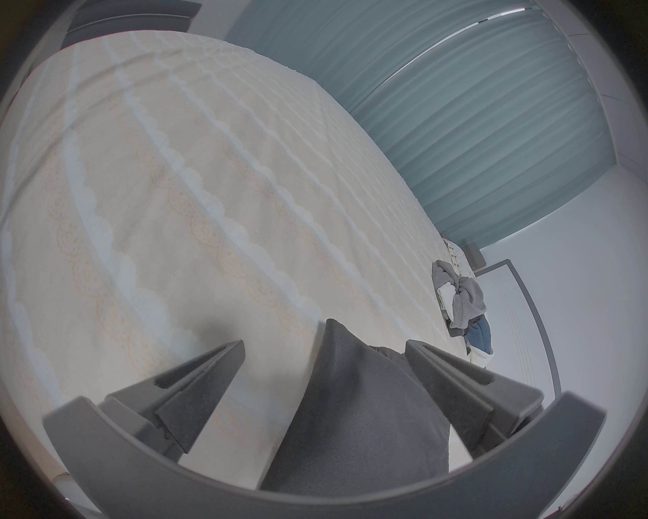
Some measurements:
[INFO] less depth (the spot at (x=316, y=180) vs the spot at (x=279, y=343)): The spot at (x=279, y=343).
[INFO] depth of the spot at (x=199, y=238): 10.2 centimeters.
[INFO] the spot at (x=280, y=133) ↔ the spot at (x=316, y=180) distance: 9.6 centimeters.
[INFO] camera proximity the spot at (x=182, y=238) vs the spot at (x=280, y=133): The spot at (x=182, y=238).
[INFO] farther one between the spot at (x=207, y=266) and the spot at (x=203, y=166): The spot at (x=203, y=166).
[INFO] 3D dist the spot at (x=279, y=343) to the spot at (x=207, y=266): 6.9 centimeters.
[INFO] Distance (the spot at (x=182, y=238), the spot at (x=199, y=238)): 1.2 centimeters.
